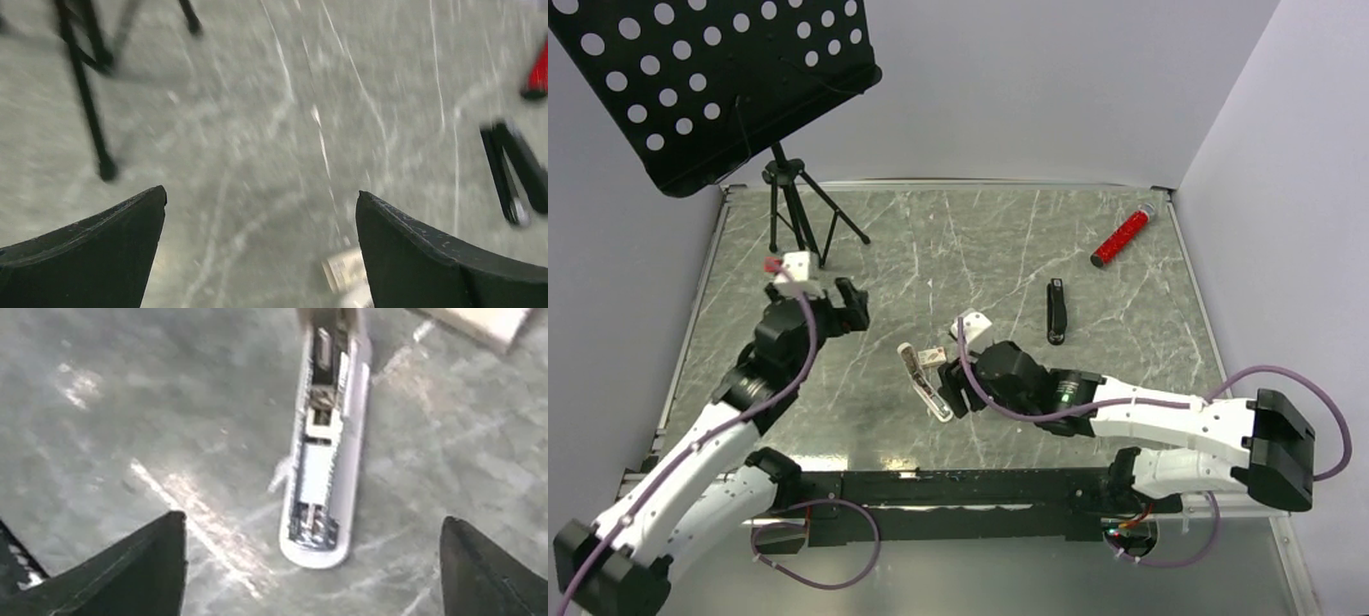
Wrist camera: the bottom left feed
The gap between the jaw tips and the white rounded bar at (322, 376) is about 118 millimetres.
